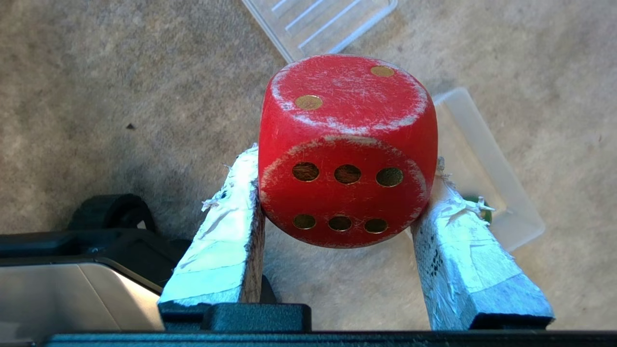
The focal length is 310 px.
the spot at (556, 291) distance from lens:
23.0 inches.
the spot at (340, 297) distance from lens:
23.1 inches.
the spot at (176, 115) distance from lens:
20.0 inches.
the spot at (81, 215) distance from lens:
17.3 inches.
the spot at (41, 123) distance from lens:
20.3 inches.
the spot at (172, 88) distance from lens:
19.5 inches.
